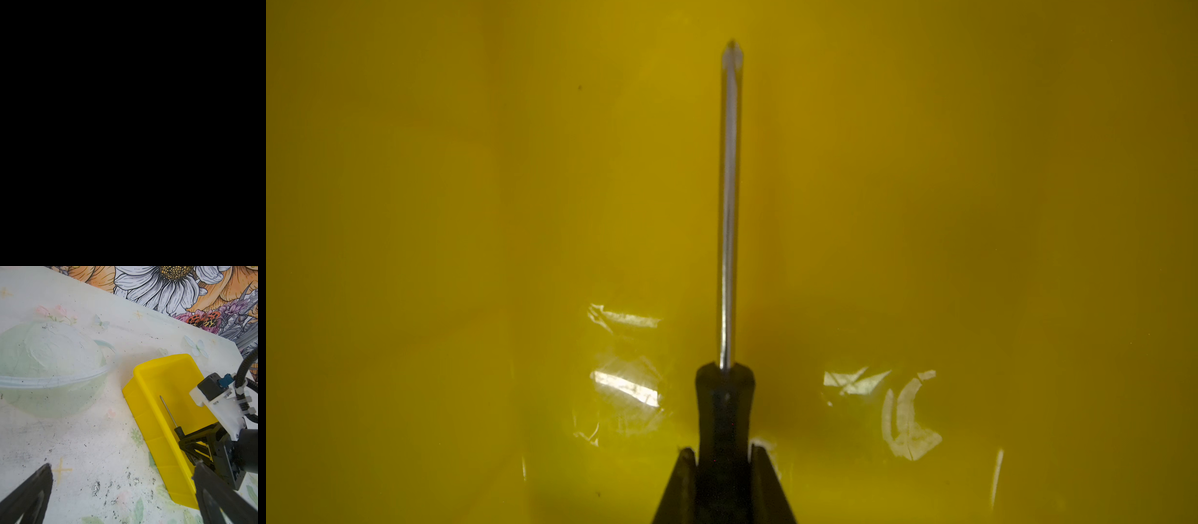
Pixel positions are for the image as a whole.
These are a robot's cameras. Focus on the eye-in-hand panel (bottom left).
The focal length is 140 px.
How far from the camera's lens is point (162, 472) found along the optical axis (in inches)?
10.63

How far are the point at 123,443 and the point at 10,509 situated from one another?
0.214m

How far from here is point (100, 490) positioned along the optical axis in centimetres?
22.3

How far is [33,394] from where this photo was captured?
229 millimetres

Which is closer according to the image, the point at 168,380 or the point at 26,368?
the point at 26,368

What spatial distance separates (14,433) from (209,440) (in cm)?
28.5

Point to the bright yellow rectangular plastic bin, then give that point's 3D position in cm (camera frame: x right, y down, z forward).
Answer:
[148, 409], at (3.2, 2.3, 25.3)

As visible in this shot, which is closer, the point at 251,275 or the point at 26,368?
the point at 26,368

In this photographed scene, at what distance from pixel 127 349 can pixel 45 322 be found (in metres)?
0.187

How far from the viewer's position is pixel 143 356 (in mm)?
383

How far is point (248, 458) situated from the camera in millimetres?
202

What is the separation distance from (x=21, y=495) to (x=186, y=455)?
279 millimetres

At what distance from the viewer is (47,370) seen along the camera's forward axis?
25.3 cm

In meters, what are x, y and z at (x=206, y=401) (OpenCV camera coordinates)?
(0.118, 0.009, 0.228)

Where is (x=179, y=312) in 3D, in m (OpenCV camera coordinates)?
(0.188, -0.293, 0.545)

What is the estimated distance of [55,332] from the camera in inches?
11.34

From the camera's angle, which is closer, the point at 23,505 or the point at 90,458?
the point at 23,505

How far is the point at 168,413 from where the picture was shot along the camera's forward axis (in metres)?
0.344
